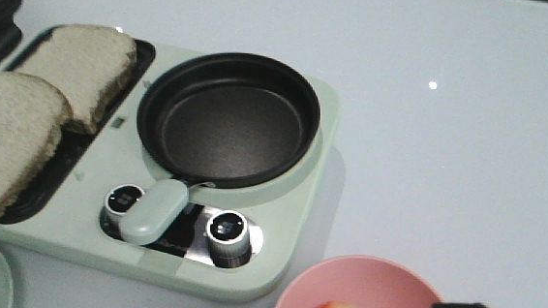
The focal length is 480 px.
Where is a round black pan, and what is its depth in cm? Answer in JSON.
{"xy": [227, 120], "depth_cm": 45.9}
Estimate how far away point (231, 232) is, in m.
0.356
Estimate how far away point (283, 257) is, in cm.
36.7
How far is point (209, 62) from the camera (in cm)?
47.4
